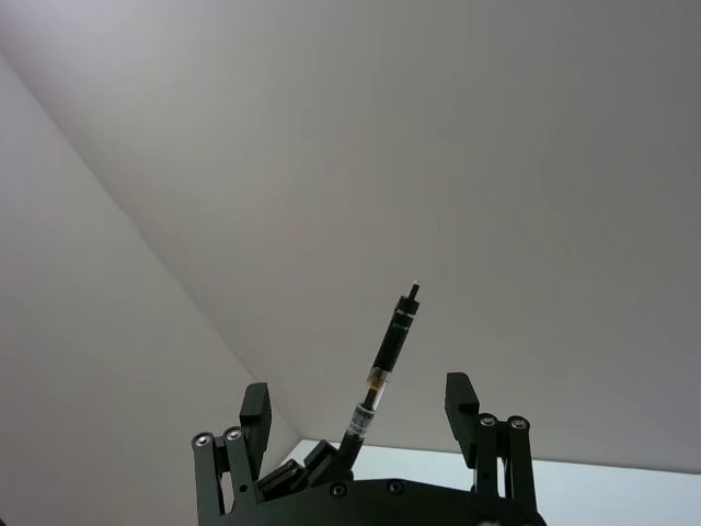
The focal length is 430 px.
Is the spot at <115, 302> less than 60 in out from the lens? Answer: Yes.
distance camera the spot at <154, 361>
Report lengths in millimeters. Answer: 856 mm.
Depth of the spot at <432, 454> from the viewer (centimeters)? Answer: 59.1 cm.
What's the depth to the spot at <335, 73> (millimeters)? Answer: 368 mm.
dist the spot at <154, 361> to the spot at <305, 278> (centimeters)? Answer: 47.0 cm.
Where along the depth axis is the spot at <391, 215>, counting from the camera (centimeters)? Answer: 41.8 cm.
